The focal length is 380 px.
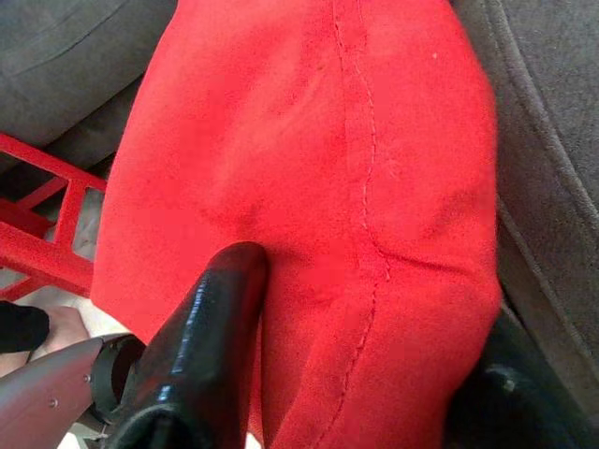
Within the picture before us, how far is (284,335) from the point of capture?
8.6cm

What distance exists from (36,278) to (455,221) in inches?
39.17

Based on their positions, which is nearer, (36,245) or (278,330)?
(278,330)

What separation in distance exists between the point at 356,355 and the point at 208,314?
0.025 metres

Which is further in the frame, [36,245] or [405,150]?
[36,245]

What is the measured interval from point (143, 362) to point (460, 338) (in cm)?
5.0

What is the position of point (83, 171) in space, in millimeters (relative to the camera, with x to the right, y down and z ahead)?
(-563, -126, 987)

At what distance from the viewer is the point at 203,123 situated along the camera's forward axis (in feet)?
0.410

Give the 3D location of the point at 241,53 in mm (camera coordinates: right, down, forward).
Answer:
(-18, -52, 119)

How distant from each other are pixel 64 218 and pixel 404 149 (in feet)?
3.280

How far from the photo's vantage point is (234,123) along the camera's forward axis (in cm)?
11.8

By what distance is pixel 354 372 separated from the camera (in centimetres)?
6.0

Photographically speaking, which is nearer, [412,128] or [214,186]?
[412,128]

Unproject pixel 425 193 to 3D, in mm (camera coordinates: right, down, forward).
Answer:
(22, -5, 68)

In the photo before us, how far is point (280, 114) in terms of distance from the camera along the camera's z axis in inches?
4.07

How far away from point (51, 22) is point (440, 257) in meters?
0.919

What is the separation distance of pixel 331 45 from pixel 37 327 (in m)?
0.943

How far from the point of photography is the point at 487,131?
77mm

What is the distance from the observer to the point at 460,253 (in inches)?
2.48

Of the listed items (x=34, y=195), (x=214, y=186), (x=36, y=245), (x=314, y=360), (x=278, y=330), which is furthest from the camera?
(x=34, y=195)

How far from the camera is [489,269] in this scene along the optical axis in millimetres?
62

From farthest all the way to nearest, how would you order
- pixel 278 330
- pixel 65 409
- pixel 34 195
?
pixel 34 195, pixel 65 409, pixel 278 330

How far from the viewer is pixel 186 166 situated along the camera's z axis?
0.126 metres
